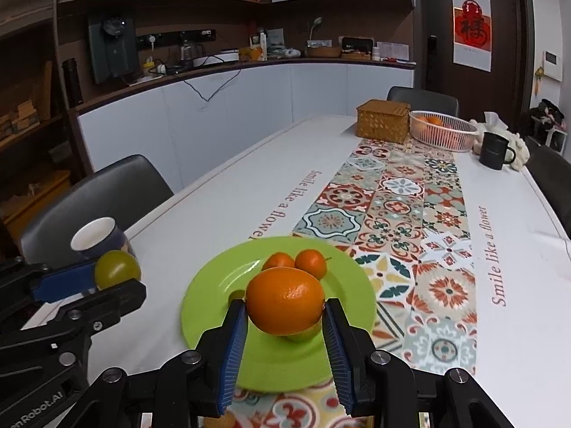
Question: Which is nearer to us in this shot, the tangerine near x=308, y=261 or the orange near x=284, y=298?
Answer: The orange is the nearer one.

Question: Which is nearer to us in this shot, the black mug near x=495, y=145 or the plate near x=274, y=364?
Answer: The plate is the nearer one.

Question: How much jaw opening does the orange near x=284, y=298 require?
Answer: It measures about 3.2 centimetres.

